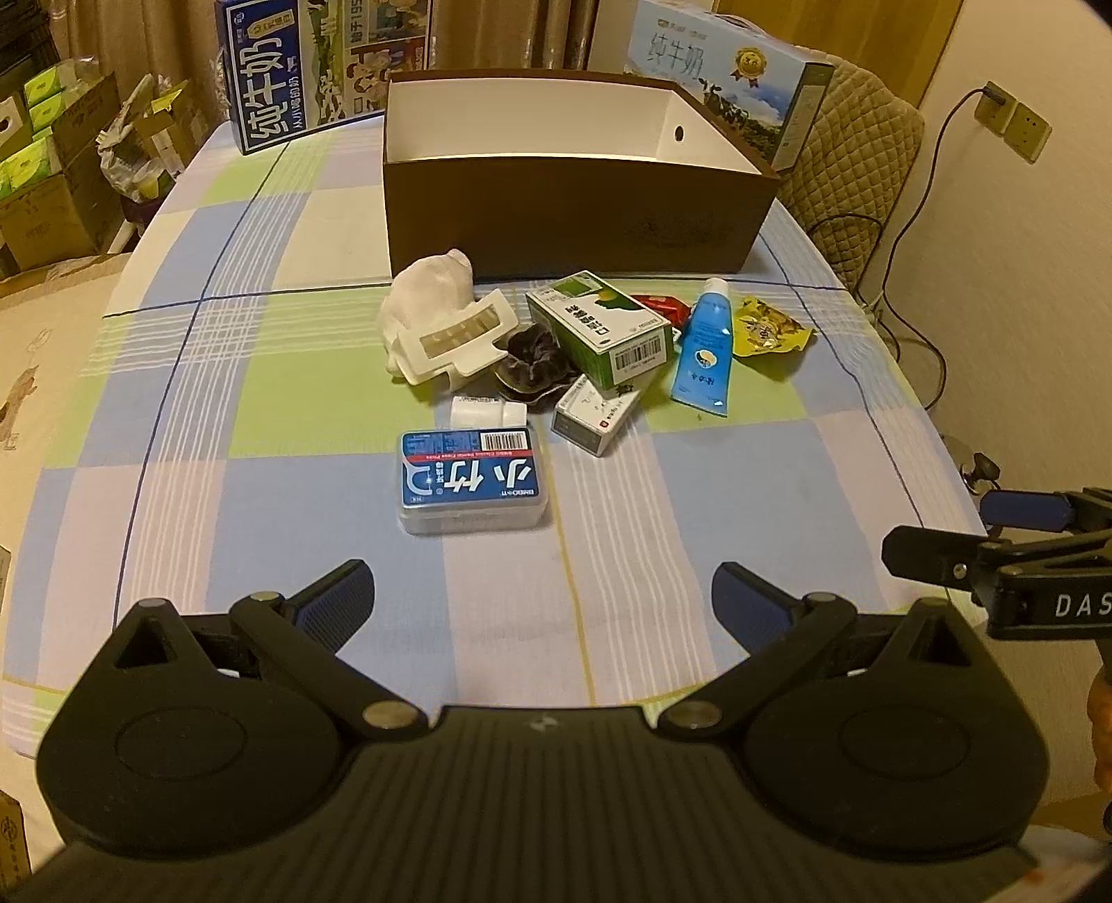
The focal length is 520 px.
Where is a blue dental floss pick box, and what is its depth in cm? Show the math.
Location: (461, 481)
Edge pixels: (399, 484), (542, 475)
Apparent size = √((542 − 399)² + (484 − 475)²) = 143 px
Actual size ≈ 8.1 cm
Depth = focal length × actual size / apparent size = 520 × 8.1 / 143 = 29.5 cm
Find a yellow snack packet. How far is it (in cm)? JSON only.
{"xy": [762, 330], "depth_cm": 41.8}
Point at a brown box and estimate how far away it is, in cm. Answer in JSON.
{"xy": [538, 174], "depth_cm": 34.9}
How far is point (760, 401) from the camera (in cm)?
39.2
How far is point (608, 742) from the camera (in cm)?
5.5
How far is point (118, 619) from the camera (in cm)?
22.9
